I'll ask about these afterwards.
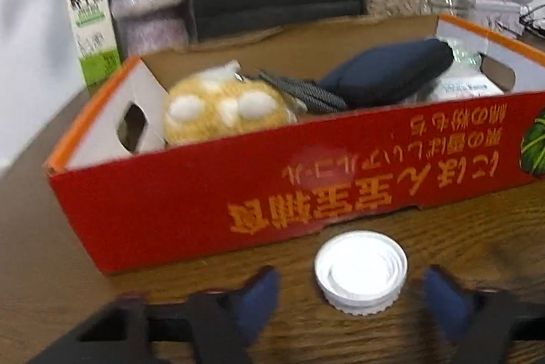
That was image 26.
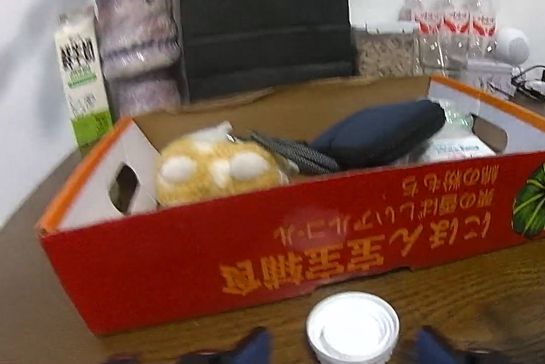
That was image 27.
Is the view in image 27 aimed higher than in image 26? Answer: Yes
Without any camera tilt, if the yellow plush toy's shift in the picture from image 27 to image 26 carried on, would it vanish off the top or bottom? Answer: Top
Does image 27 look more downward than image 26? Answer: No
